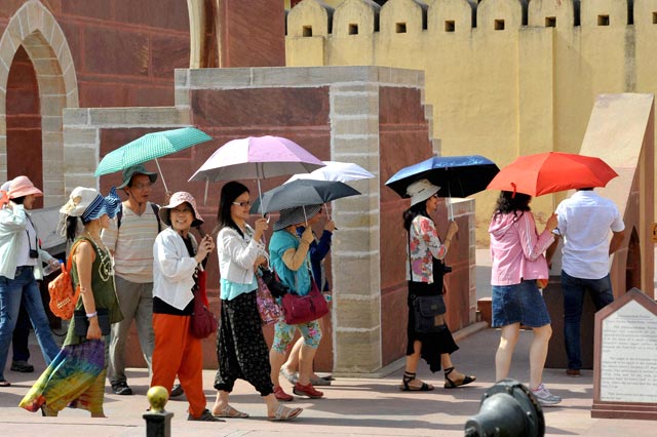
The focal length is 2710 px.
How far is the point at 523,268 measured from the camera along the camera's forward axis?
17.2m

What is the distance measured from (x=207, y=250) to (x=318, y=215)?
182 centimetres

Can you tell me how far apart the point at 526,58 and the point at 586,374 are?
24104 millimetres

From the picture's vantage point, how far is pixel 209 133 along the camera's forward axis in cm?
2023

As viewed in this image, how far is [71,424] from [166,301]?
1.68 meters

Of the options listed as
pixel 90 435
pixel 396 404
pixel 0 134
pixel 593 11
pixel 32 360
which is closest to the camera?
pixel 90 435

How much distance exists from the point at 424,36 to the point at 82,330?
2927cm

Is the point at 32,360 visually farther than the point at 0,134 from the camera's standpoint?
No

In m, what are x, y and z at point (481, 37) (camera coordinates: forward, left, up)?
(44.19, -2.50, 2.96)

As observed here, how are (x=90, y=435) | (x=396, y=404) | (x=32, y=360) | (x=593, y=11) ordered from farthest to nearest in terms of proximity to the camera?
(x=593, y=11) > (x=32, y=360) > (x=396, y=404) > (x=90, y=435)

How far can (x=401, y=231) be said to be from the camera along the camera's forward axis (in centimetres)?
2112

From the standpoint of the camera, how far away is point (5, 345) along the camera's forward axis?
19156mm

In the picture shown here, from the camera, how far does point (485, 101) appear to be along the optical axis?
44.2m

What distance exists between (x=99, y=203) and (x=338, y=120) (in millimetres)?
3906

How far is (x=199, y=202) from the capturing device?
66.9 ft

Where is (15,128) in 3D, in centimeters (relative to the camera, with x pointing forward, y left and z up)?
(2841, 328, 94)

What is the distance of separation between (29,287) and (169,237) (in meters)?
3.83

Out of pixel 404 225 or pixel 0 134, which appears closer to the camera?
pixel 404 225

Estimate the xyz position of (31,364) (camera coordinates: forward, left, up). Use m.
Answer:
(20.86, 2.29, -1.13)

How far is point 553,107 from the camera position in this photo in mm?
43344

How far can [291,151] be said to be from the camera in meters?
17.1

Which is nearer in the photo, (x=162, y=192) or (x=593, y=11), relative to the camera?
(x=162, y=192)

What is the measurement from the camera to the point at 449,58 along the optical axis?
44437 mm
